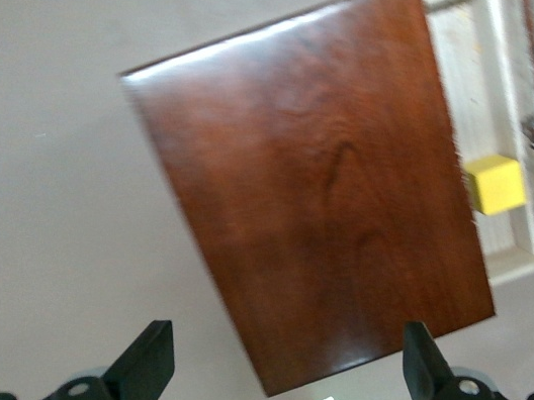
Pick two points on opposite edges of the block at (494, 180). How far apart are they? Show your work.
Real size ≈ 6.5 cm
Opposite edges: (489, 155), (502, 212)
Size in the image = √((502 - 489)² + (212 - 155)²) = 58 px
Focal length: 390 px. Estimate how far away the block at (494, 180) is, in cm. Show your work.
Depth = focal length × real size / size in the image = 390 × 6.5 / 58 = 43.7 cm
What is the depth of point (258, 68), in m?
0.324
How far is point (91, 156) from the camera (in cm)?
52.7
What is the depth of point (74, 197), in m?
0.538
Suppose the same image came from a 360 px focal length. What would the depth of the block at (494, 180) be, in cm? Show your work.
Depth = focal length × real size / size in the image = 360 × 6.5 / 58 = 40.3 cm
